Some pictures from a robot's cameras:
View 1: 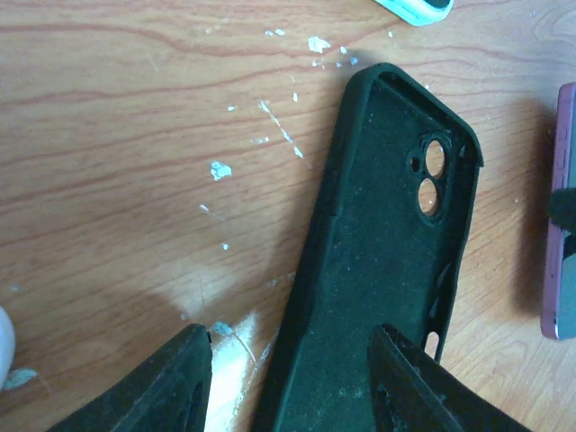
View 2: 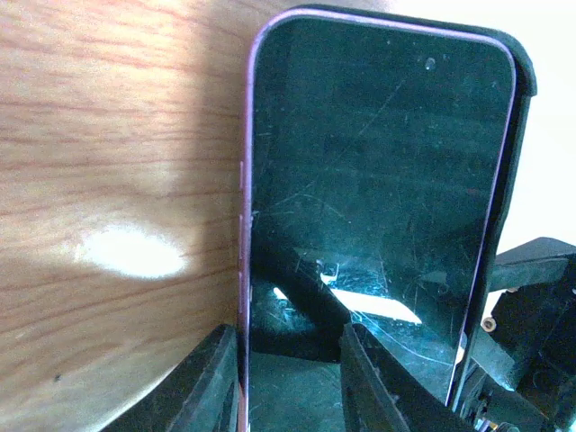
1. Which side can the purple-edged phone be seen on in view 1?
right
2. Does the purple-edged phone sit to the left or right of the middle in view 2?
right
